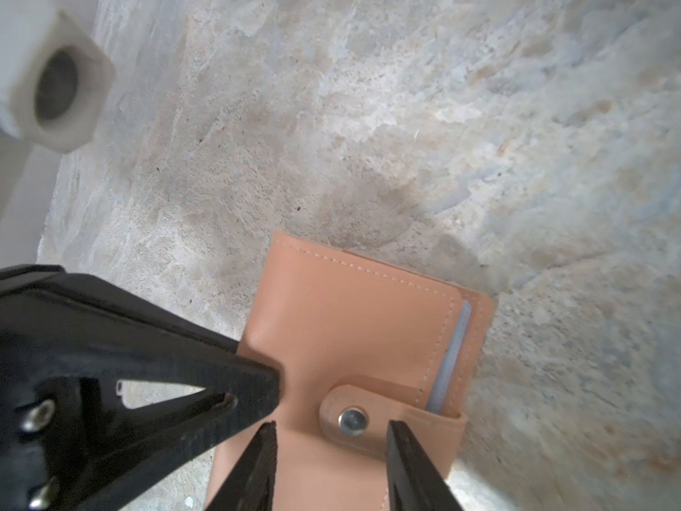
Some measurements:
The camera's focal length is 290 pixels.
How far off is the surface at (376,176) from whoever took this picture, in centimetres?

about 14.0 centimetres

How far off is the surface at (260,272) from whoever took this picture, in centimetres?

about 17.4 centimetres

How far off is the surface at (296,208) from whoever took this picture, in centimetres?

about 16.5 centimetres

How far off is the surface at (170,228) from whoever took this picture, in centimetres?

about 23.0 centimetres

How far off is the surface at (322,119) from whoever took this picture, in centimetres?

about 16.1 centimetres

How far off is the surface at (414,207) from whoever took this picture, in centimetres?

about 12.9 centimetres

